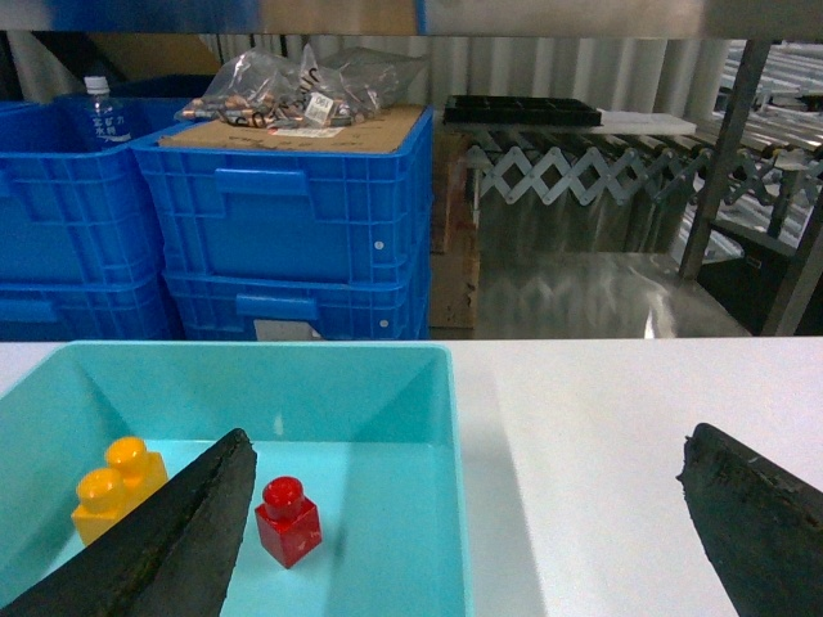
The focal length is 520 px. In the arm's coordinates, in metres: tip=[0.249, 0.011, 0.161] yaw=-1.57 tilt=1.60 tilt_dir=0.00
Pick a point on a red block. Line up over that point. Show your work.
Red block: at (287, 513)
Spot straight below the gripper: below the picture
Error right in the picture ≈ -0.094 m
Error up in the picture ≈ 0.156 m
Picture right, in the arm's axes = (cos(yaw), sin(yaw)) = (cos(-1.57), sin(-1.57)) = (0.001, -1.000)
Picture up, in the arm's axes = (-sin(yaw), cos(yaw)) = (1.000, 0.001)
Move = error right · picture right + error up · picture up = -0.094 · (0.001, -1.000) + 0.156 · (1.000, 0.001) = (0.156, 0.094) m
Target = tip + move = (0.249, 0.011) + (0.156, 0.094) = (0.405, 0.105) m
Length of the move = √(0.156² + 0.094²) = 0.182 m
Lined up before the move (within 0.02 m)? 0.182 ≥ 0.02, so no
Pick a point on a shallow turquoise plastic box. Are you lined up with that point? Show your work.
Shallow turquoise plastic box: at (352, 418)
Spot straight below the gripper: below the picture
Error right in the picture ≈ -0.066 m
Error up in the picture ≈ 0.269 m
Picture right, in the arm's axes = (cos(yaw), sin(yaw)) = (cos(-1.57), sin(-1.57)) = (0.001, -1.000)
Picture up, in the arm's axes = (-sin(yaw), cos(yaw)) = (1.000, 0.001)
Move = error right · picture right + error up · picture up = -0.066 · (0.001, -1.000) + 0.269 · (1.000, 0.001) = (0.269, 0.066) m
Target = tip + move = (0.249, 0.011) + (0.269, 0.066) = (0.518, 0.077) m
Length of the move = √(0.269² + 0.066²) = 0.277 m
Lined up (within 0.02 m)? 0.277 ≥ 0.02, so no
